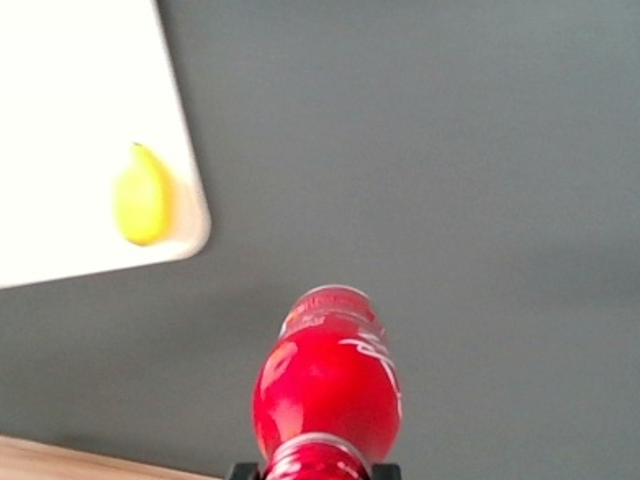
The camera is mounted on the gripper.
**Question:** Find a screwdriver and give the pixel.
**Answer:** I can't see the screwdriver here.

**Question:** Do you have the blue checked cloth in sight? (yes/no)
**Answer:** No

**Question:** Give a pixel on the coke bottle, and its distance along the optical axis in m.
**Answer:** column 328, row 397, 0.172 m

